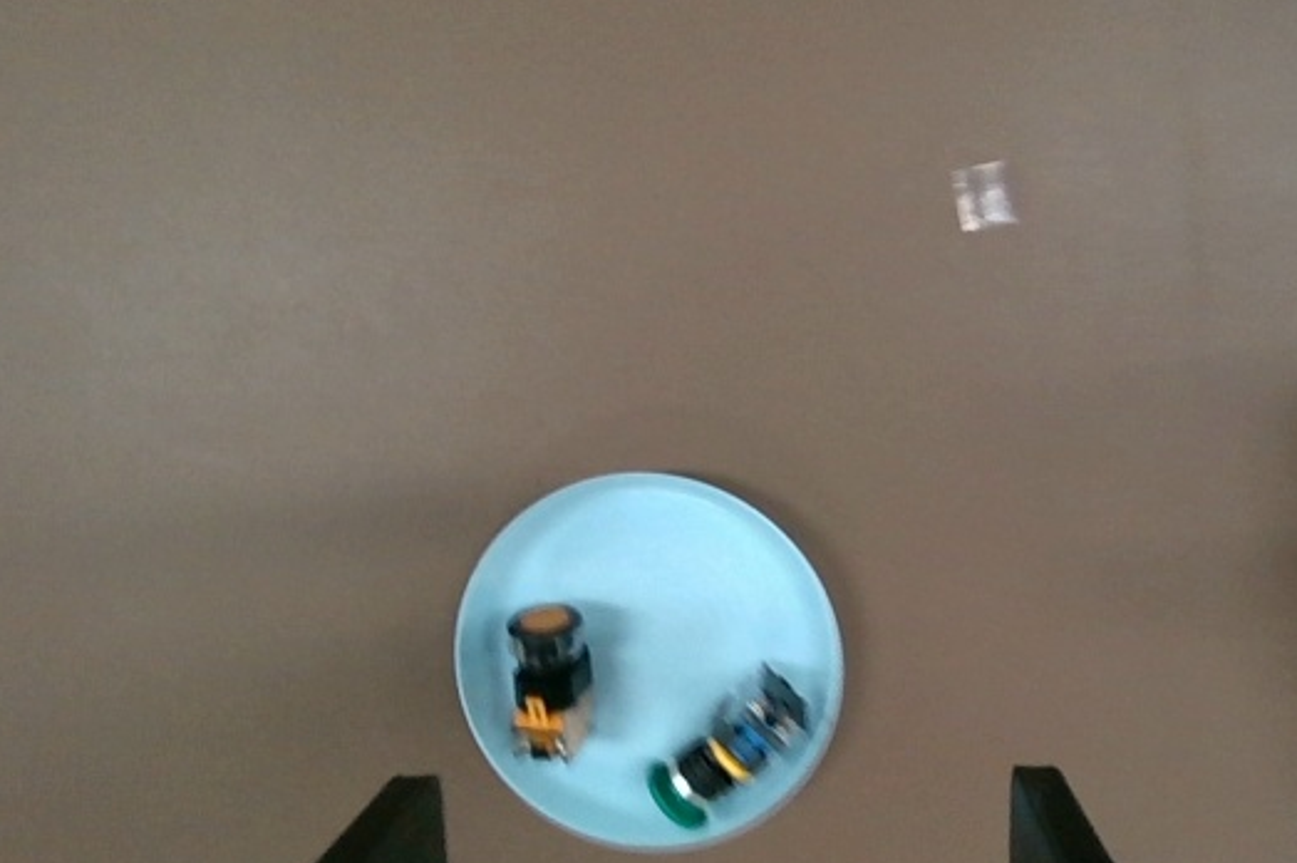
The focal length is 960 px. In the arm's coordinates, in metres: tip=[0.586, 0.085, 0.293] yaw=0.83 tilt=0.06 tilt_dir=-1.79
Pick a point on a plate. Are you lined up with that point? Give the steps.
Plate: at (690, 586)
Where the gripper would land: (803, 487)
Gap right in the picture ≈ -0.055 m
Gap up in the picture ≈ -0.048 m
Picture right, in the arm's axes = (cos(yaw), sin(yaw)) = (cos(0.83), sin(0.83)) = (0.675, 0.738)
Picture up, in the arm's axes = (-sin(yaw), cos(yaw)) = (-0.738, 0.675)
Move = gap right × picture right + gap up × picture up = -0.055 × (0.675, 0.738) + (-0.048) × (-0.738, 0.675) = (-0.002, -0.073) m
Goal = tip + move = (0.586, 0.085) + (-0.002, -0.073) = (0.584, 0.012) m
Length of the move = √((-0.002)² + (-0.073)²) = 0.073 m
Lined up (within 0.02 m)? 0.073 ≥ 0.02, so no
